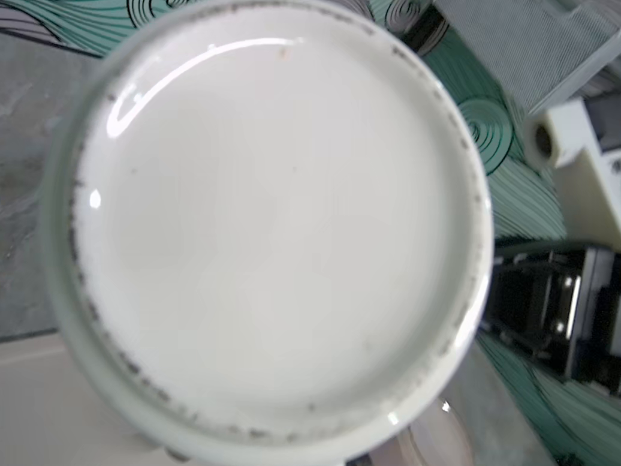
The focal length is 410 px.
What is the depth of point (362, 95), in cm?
7.1
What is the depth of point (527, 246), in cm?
21.9
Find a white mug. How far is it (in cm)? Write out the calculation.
Position in the image: (266, 216)
Opposite edges: (56, 135), (453, 372)
Size in the image = sqrt((453 - 56)^2 + (372 - 135)^2) = 462 px
Physical size: about 7.0 cm
Distance = focal length * physical size / size in the image = 410 * 7.0 / 462 = 6.2 cm
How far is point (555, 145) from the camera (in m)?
0.211
